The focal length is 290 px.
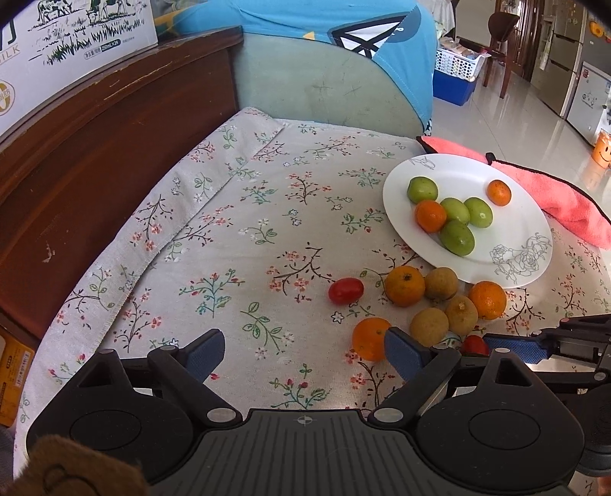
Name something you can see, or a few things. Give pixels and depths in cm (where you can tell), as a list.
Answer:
- milk carton box (57, 50)
- green cushion (317, 92): 39.0 cm
- dark wooden headboard (96, 164): 19.3 cm

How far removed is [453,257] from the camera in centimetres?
23.4

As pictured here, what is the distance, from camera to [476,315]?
0.606ft

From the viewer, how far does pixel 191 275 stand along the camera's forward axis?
0.794ft

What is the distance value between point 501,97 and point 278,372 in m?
2.651

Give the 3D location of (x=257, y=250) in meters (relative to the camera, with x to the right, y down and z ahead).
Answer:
(-0.043, -0.012, 0.254)

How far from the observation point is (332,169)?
33.9 centimetres

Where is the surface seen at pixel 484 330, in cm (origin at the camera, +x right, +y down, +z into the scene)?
(14.5, 5.4, 19.6)

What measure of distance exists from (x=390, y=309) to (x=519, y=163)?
130.1cm

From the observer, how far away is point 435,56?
308 mm

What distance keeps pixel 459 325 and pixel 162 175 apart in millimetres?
331

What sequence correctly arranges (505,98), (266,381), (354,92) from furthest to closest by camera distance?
(505,98) → (354,92) → (266,381)

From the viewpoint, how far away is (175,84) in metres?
0.259

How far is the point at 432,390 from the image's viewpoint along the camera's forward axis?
69mm

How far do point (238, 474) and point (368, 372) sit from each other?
15.7cm

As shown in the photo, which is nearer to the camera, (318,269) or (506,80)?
(318,269)

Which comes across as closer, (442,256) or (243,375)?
(243,375)

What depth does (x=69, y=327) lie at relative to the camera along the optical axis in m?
0.171
